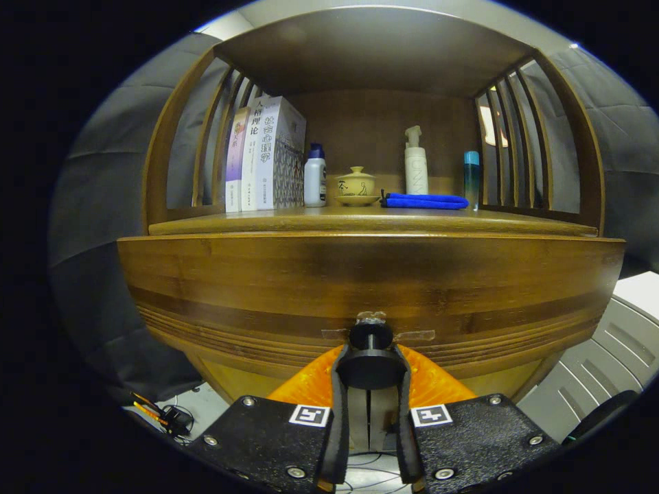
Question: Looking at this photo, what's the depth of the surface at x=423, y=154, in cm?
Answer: The camera is 37.6cm from the surface at x=423, y=154.

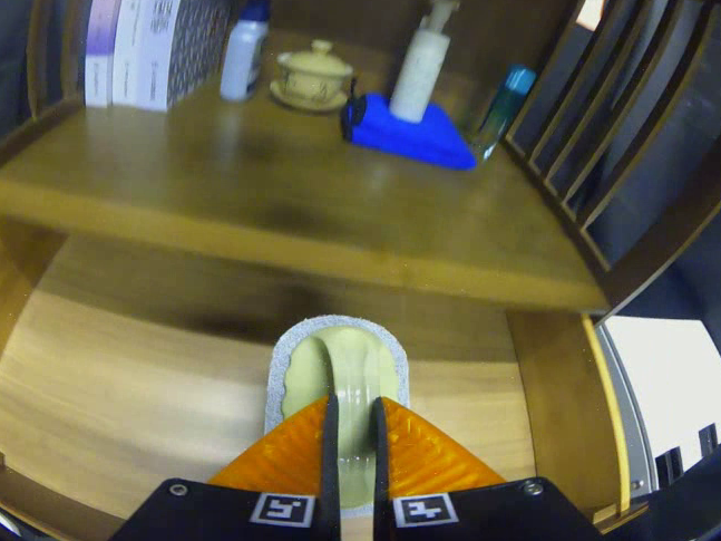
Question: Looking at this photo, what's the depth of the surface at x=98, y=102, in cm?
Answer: The camera is 25.7cm from the surface at x=98, y=102.

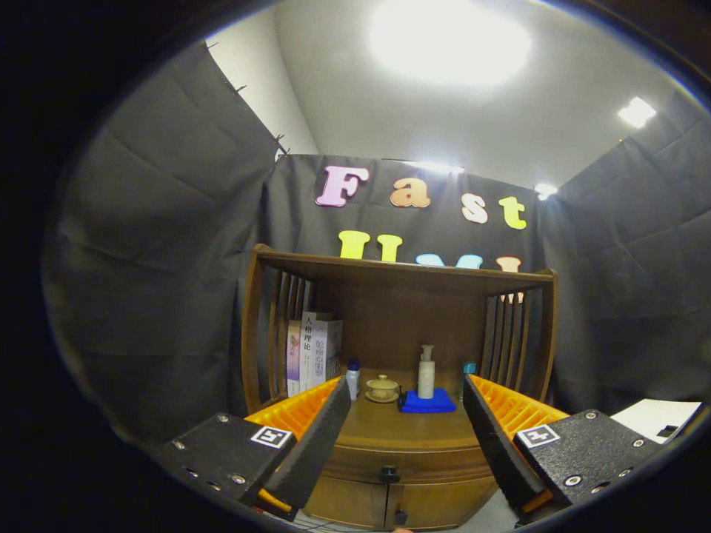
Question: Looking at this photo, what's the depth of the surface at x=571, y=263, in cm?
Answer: The camera is 90.4cm from the surface at x=571, y=263.

